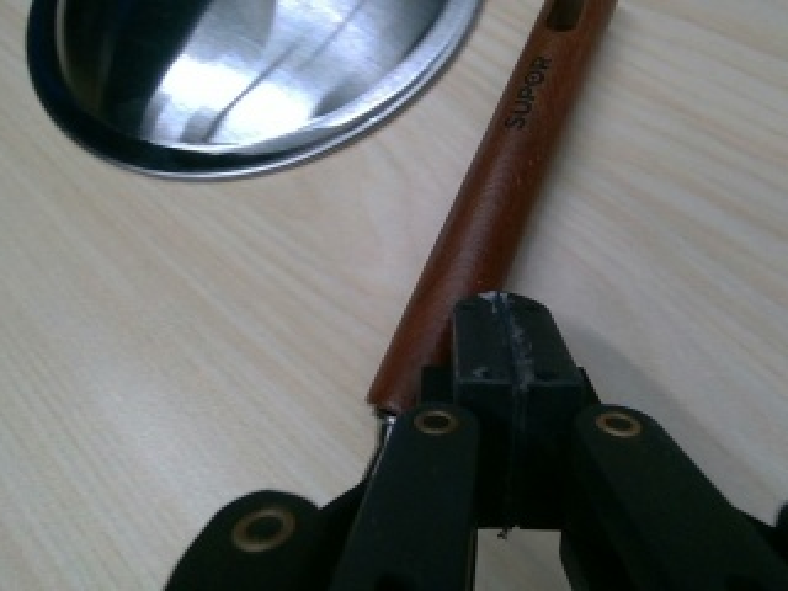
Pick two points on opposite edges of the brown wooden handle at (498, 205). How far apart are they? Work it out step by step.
Real span ≈ 1.6 cm
Endpoints: (462, 189), (525, 218)
Span in pixels = √((525 − 462)² + (218 − 189)²) = 69 px
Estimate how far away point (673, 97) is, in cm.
14.0
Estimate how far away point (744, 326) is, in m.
0.12
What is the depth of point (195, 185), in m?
0.15
